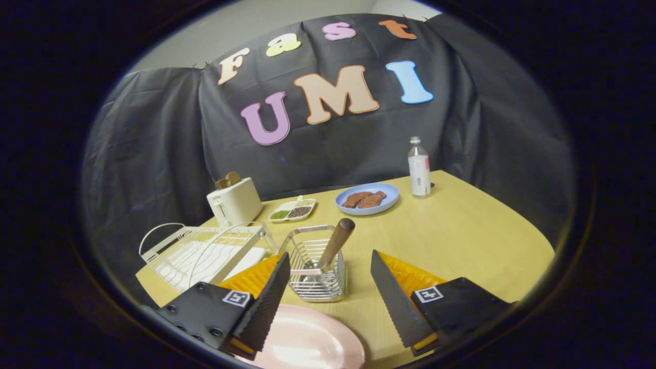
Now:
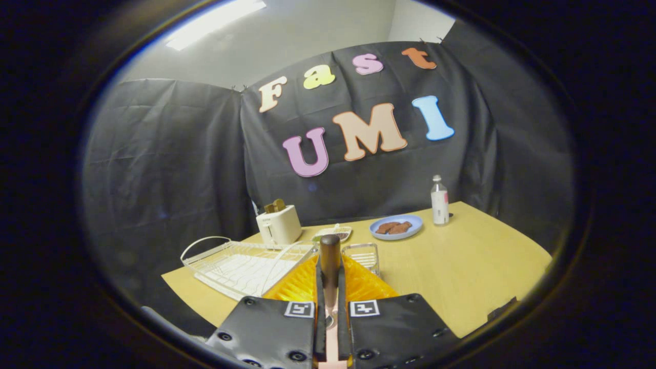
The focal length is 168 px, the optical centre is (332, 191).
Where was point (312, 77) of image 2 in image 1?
[276, 45]
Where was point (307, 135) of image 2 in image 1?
[266, 100]
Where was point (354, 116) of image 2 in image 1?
[319, 78]
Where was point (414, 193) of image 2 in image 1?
[389, 159]
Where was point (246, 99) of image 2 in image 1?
[207, 75]
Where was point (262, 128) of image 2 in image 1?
[220, 100]
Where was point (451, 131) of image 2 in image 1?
[429, 95]
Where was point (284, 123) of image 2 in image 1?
[242, 91]
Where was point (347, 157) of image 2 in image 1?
[310, 120]
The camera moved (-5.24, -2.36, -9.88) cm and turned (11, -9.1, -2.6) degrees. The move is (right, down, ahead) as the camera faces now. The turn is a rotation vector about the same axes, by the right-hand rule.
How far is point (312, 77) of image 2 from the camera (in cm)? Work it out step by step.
Same point in image 1: (276, 45)
Lens distortion: too large to triangulate
Depth by eye ~ 87.2 cm
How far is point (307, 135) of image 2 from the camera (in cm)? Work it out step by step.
Same point in image 1: (266, 100)
Lens distortion: too large to triangulate
Depth by eye ~ 96.3 cm
